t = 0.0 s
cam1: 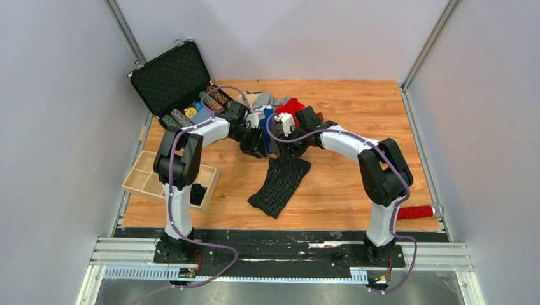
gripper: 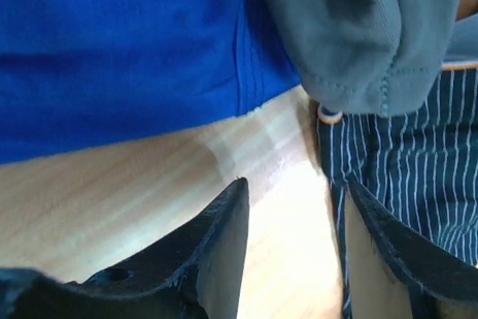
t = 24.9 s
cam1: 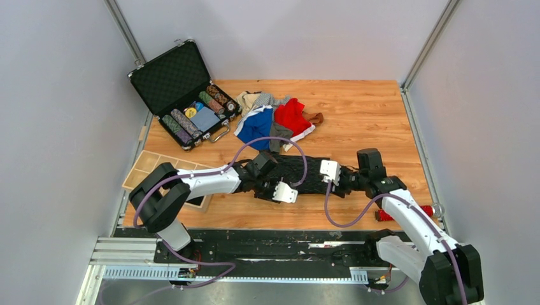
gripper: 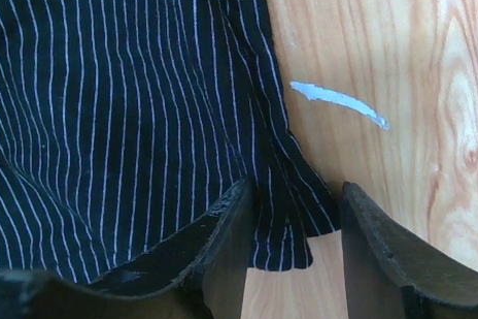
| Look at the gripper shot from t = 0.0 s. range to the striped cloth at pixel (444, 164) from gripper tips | 3.2 inches. |
